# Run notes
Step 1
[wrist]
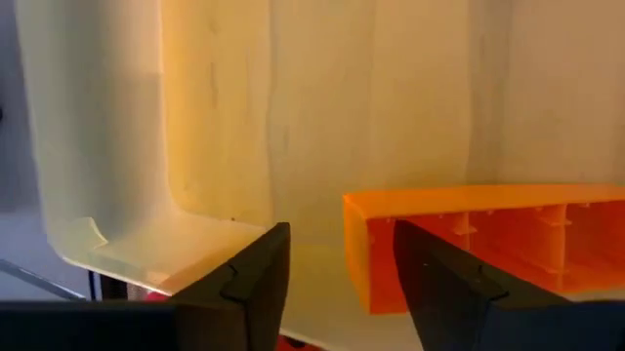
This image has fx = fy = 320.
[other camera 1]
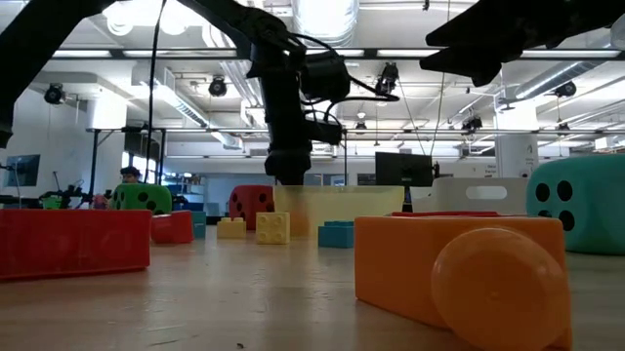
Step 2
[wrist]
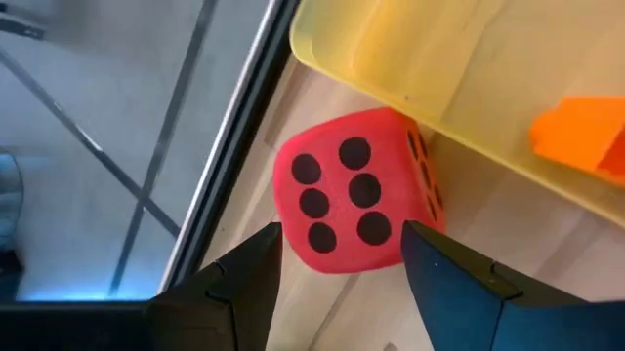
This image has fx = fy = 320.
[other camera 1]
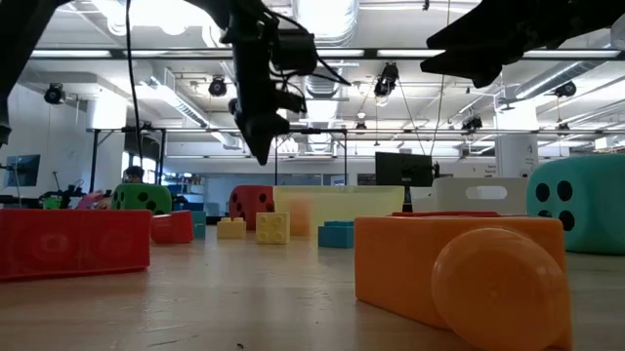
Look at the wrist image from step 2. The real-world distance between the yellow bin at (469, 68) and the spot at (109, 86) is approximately 89 inches.
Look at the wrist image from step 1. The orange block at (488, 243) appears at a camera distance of 4 inches.
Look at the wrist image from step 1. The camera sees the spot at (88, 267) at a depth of 6 inches.
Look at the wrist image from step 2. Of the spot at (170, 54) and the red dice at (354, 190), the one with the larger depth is the spot at (170, 54).
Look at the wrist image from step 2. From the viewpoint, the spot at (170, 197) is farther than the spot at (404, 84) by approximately 59 inches.
